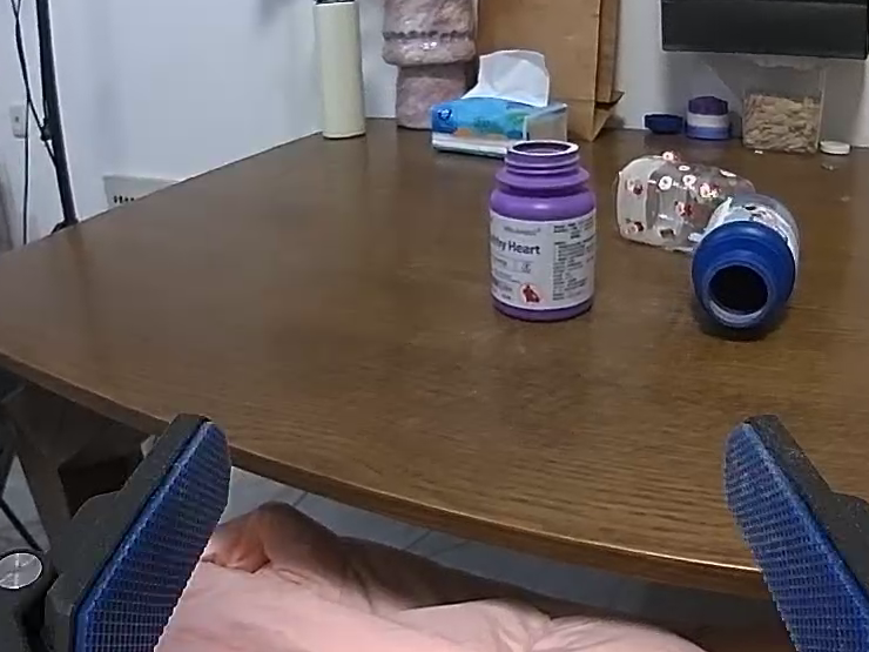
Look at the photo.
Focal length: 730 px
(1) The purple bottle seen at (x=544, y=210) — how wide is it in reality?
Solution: 6.2 centimeters.
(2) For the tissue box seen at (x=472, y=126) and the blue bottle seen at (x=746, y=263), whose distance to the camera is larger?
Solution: The tissue box.
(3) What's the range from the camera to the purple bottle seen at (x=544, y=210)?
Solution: 41.2 centimeters.
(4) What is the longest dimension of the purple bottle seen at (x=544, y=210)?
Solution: 10.6 centimeters.
